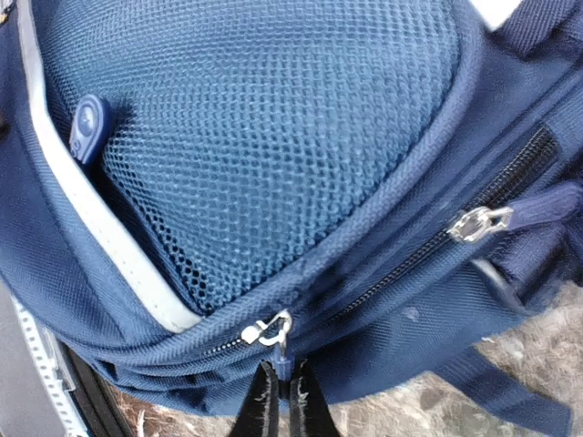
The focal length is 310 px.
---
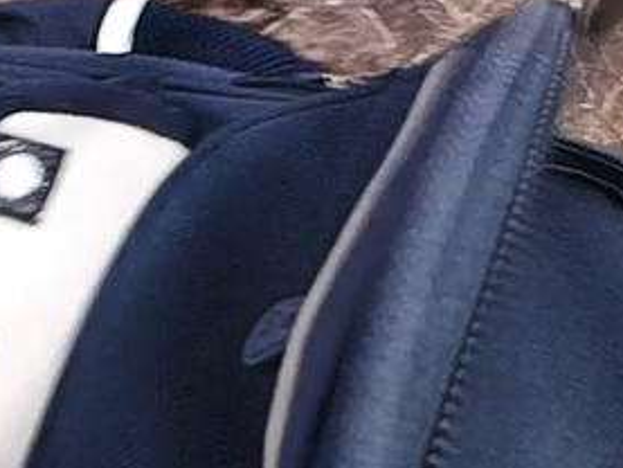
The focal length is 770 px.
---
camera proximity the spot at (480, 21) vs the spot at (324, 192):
the spot at (324, 192)
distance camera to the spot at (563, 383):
0.165 metres
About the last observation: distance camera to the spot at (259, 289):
0.174 metres
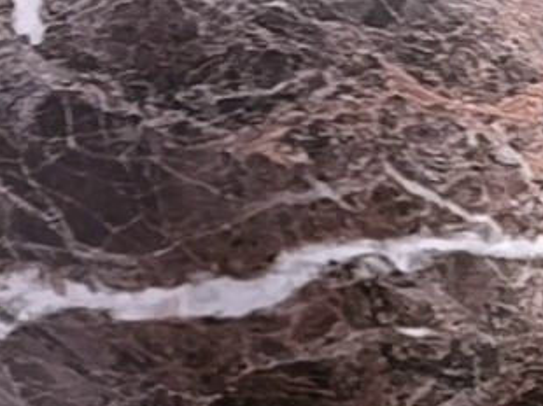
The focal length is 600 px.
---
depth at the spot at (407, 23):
0.111 metres
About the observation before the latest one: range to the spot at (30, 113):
0.240 metres
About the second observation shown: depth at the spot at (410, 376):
0.085 metres
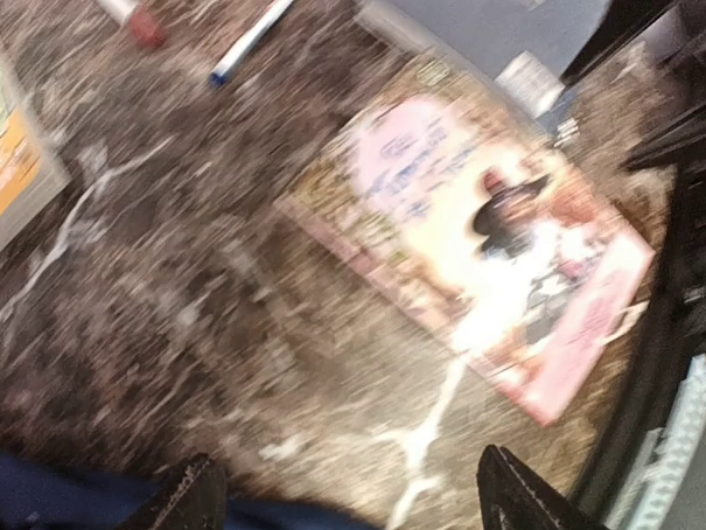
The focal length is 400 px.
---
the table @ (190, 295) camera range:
0.184 metres
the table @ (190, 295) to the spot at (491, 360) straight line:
0.159 metres
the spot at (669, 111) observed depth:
0.282 metres
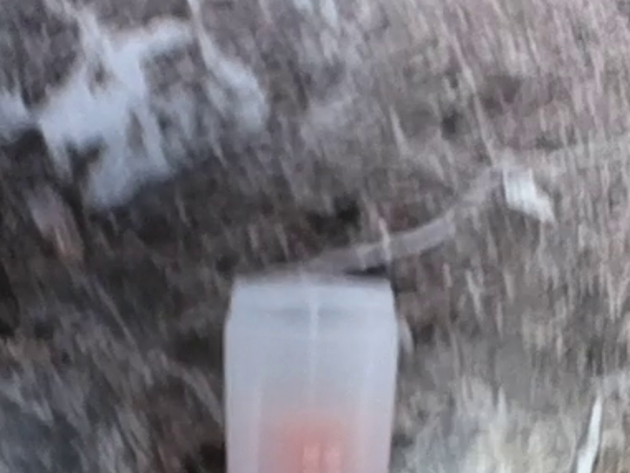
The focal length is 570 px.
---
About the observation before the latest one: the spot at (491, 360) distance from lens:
0.203 metres
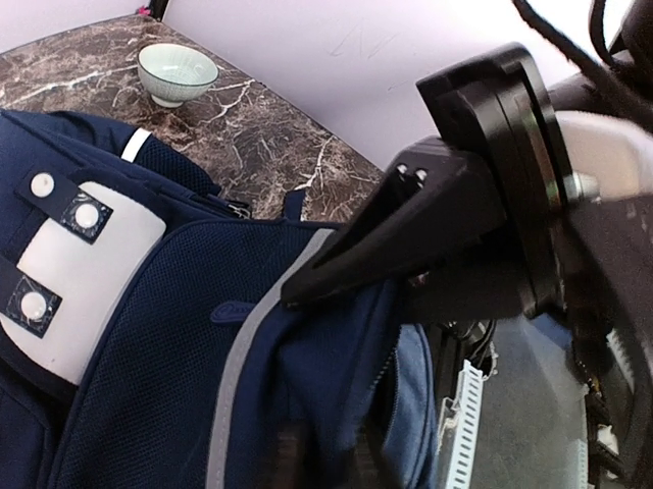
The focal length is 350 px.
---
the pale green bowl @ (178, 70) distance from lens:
0.414 metres
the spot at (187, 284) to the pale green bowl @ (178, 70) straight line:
0.372 metres
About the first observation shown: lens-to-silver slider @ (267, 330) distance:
0.072 metres
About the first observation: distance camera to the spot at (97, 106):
0.067 metres
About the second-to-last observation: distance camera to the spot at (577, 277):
0.087 metres
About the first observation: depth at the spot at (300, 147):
0.060 metres
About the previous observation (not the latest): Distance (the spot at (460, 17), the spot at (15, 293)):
0.080 metres
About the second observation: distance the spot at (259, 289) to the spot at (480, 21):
0.348 metres
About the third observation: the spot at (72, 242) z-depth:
0.111 metres
